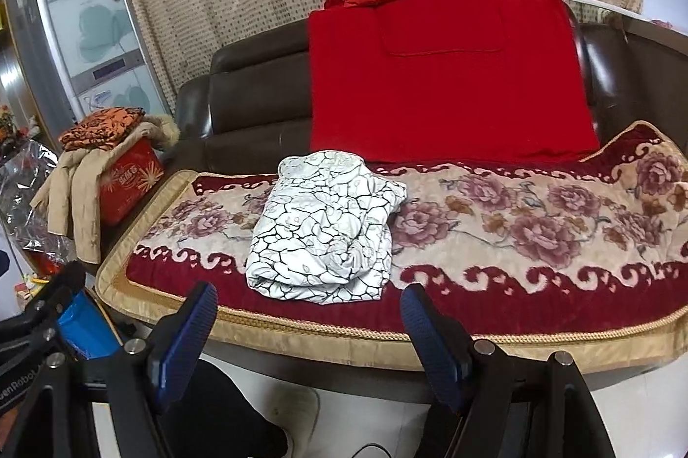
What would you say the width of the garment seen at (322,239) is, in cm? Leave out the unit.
24.3
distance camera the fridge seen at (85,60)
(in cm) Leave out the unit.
103.7
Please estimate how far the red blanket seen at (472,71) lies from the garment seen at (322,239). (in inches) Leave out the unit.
27.2
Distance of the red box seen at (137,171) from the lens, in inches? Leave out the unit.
38.2
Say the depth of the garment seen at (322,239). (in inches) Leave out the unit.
19.0
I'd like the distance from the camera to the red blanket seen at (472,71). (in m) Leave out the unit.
0.730
